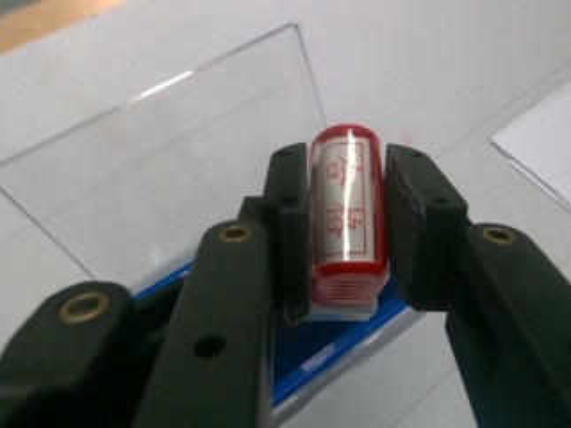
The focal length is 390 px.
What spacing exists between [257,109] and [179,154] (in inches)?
2.44

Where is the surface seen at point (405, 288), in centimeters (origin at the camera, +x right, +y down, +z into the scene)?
(2.9, 1.8, 9.0)

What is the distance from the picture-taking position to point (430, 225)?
80 millimetres

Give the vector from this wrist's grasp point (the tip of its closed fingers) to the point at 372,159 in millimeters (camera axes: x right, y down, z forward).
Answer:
(10, -11, 1)

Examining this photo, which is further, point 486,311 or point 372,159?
point 372,159

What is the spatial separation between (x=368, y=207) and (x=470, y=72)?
0.224 meters

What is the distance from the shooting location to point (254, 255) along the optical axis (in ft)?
0.242

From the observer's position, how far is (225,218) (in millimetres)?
234

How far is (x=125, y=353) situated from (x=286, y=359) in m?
0.123

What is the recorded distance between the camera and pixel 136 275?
0.223m

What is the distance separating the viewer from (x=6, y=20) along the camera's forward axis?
40.1cm

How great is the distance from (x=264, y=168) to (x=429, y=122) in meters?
0.113

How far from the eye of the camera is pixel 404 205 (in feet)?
0.301

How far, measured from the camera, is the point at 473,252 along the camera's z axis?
0.072 metres

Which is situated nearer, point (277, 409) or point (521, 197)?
point (277, 409)

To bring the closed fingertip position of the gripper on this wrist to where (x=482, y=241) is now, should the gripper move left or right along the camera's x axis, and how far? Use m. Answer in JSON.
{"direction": "right", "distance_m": 0.025}

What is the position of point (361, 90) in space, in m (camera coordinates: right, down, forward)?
(0.054, -0.088, 0.272)

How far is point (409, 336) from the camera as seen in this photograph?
0.187 m

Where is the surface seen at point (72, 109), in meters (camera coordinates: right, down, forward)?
(-0.154, -0.076, 0.294)

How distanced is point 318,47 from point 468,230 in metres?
0.260

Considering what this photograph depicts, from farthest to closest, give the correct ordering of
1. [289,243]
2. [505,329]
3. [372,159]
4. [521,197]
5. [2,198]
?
[2,198] → [521,197] → [372,159] → [289,243] → [505,329]

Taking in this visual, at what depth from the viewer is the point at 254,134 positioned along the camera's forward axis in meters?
0.263

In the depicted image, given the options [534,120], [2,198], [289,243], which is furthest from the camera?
[2,198]

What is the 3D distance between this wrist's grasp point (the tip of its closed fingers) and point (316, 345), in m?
0.095

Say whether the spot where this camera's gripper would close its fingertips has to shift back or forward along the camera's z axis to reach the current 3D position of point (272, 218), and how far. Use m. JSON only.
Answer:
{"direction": "back", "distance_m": 0.022}

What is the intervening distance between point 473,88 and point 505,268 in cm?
23.7
